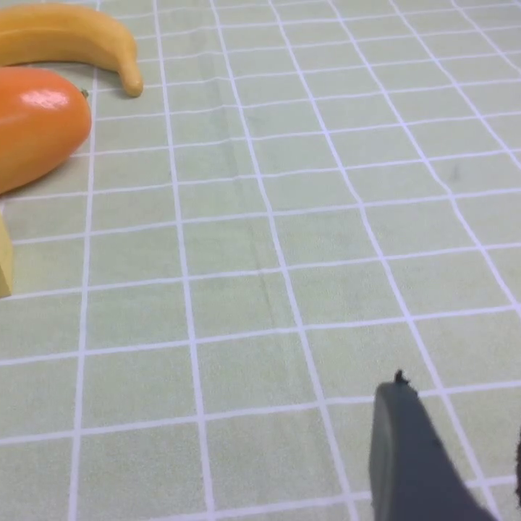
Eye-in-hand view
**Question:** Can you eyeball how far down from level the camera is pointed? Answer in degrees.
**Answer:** 43 degrees

